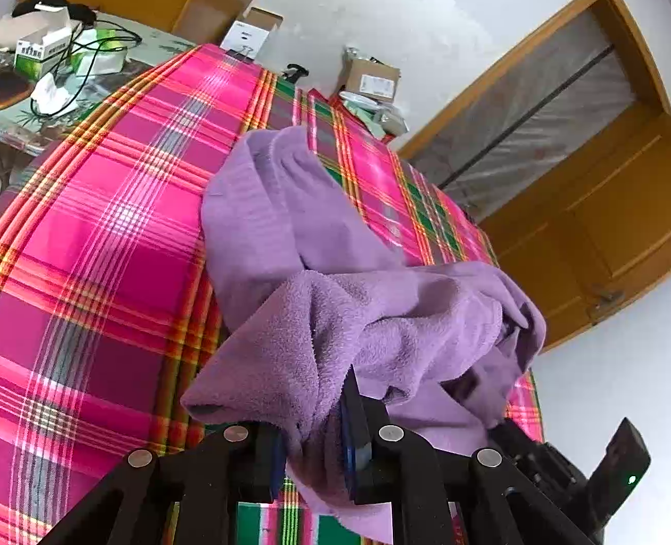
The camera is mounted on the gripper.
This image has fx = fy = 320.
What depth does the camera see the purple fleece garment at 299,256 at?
Roughly 23.7 cm
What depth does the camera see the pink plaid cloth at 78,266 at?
Roughly 14.4 cm
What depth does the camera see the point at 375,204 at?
Roughly 41.1 cm
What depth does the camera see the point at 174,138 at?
Roughly 24.6 cm
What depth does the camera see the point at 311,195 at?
Roughly 29.0 cm
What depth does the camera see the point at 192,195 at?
Roughly 22.8 cm
